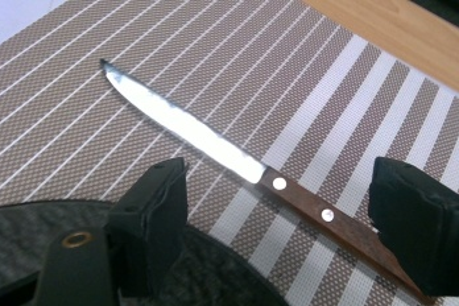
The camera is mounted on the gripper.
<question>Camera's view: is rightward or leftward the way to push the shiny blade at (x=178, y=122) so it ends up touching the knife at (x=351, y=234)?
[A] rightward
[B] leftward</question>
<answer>[A]</answer>
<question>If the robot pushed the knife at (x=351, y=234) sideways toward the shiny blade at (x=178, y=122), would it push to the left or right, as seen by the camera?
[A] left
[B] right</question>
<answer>[A]</answer>
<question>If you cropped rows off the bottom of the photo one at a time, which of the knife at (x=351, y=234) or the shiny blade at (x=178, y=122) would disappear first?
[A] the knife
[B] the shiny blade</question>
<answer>[A]</answer>
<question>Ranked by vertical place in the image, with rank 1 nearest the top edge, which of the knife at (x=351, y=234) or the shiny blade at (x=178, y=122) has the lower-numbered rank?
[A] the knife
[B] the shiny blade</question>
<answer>[B]</answer>
